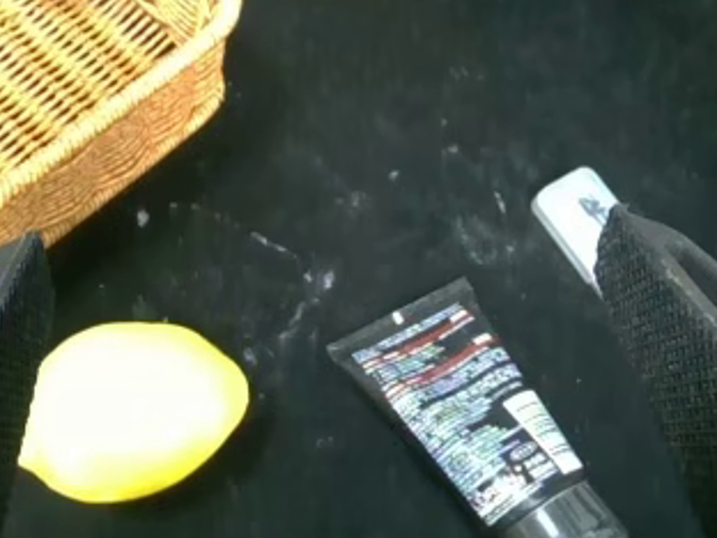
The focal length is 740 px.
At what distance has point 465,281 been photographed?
36.4 centimetres

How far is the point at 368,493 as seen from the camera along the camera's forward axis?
1.041 feet

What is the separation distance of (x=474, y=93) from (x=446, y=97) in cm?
1.6

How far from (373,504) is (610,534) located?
9.1 cm

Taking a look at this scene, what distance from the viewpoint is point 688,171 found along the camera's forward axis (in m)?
0.424

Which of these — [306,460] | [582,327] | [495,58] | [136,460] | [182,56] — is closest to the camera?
[136,460]

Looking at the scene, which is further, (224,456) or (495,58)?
(495,58)

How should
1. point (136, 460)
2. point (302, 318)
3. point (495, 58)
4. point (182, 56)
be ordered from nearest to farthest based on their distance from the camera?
point (136, 460) < point (182, 56) < point (302, 318) < point (495, 58)

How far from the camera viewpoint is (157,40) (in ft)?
1.184

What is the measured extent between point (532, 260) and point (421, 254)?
0.185 ft

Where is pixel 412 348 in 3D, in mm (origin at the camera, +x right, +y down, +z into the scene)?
(23, 35, 336)

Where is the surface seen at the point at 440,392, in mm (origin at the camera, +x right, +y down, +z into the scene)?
(33, 52, 319)

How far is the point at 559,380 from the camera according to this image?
359mm

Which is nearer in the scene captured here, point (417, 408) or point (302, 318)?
point (417, 408)

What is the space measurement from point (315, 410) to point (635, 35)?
0.294m

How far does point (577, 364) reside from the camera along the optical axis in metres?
0.364

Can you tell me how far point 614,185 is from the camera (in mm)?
408

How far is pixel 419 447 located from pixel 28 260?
230 mm

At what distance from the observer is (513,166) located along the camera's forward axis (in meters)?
0.397

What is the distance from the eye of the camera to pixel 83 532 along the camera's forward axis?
0.282 metres

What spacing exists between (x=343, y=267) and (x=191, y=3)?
0.139 meters

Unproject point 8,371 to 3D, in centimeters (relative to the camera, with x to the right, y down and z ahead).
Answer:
(-4.9, 1.4, 9.9)

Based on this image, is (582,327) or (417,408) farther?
(582,327)
